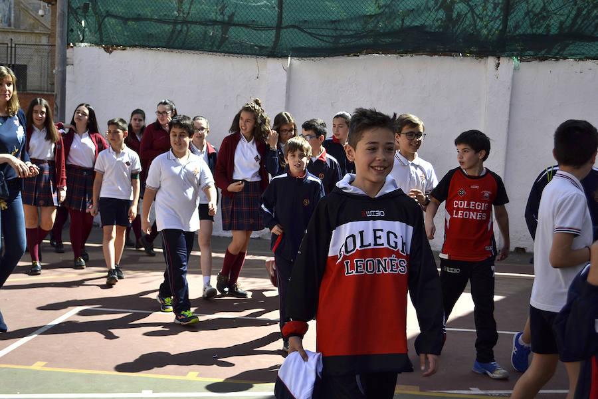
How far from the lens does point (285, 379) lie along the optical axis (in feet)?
9.12

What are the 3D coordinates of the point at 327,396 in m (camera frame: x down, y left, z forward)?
(0.87, -0.13, 2.91)

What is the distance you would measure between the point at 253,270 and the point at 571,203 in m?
5.76

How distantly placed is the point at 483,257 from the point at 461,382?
94 cm

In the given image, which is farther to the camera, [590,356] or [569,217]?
[569,217]

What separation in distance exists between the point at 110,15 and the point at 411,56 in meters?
5.28

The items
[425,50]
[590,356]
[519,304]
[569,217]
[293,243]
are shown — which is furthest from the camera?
[425,50]

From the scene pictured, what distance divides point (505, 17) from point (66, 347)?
8.74m

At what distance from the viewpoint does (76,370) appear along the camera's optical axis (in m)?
4.72

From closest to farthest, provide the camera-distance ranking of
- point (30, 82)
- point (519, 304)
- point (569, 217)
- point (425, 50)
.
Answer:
point (569, 217)
point (519, 304)
point (425, 50)
point (30, 82)

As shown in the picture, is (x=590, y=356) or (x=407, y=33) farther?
(x=407, y=33)

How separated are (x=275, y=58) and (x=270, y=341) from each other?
21.3 feet

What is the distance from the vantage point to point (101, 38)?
1143cm

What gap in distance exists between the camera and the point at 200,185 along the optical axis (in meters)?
6.28

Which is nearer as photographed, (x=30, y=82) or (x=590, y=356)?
(x=590, y=356)

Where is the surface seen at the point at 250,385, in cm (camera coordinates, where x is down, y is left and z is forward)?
(130, 34, 458)

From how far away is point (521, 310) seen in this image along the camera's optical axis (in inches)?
285

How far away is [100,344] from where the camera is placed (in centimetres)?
534

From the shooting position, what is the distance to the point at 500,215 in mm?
5094

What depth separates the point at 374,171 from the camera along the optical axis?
3.03m

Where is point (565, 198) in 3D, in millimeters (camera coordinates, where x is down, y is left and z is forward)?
(-5, -1411, 3471)

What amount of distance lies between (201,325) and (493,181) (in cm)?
289

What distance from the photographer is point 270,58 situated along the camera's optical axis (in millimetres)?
11070
